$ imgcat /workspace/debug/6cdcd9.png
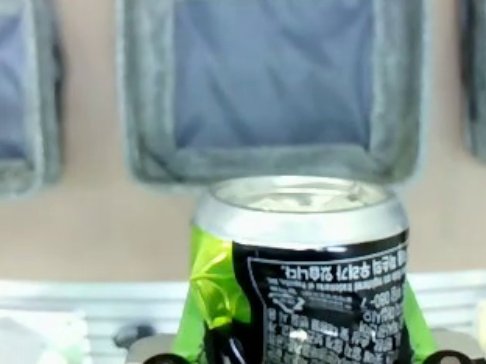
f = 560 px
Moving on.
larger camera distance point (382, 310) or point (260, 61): point (260, 61)
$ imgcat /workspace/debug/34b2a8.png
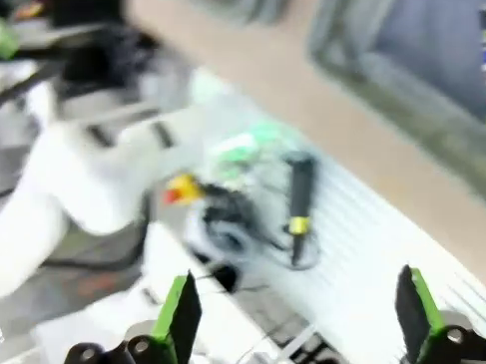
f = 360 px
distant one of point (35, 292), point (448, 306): point (35, 292)
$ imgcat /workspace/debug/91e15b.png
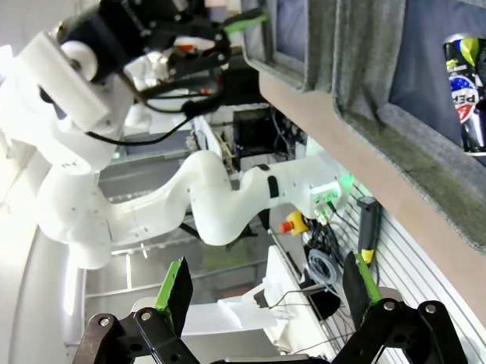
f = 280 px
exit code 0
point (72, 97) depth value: 17.0 centimetres
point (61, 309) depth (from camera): 223.2 centimetres
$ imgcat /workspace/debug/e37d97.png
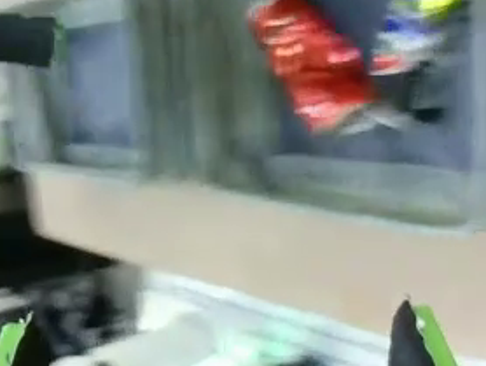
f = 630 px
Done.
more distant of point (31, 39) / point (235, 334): point (235, 334)
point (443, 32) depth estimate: 43.3 centimetres
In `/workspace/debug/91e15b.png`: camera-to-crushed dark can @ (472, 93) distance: 18.1 centimetres
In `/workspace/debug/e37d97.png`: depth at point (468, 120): 46.2 centimetres
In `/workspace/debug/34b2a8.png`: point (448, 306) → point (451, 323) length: 55.9 centimetres
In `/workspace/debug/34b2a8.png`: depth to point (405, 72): 34.0 centimetres
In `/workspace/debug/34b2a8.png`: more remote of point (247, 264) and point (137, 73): point (137, 73)
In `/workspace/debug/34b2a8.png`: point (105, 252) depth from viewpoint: 361.3 centimetres
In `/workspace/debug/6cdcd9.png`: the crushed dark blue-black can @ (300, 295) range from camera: 11.9 centimetres
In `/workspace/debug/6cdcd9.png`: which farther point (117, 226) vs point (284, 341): point (117, 226)
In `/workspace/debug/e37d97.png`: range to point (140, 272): 229.8 centimetres
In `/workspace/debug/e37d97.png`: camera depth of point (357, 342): 75.4 centimetres
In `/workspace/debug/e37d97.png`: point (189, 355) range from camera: 87.8 centimetres
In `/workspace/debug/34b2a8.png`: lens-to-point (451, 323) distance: 10.0 centimetres
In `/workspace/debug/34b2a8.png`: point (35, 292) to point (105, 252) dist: 88.1 centimetres
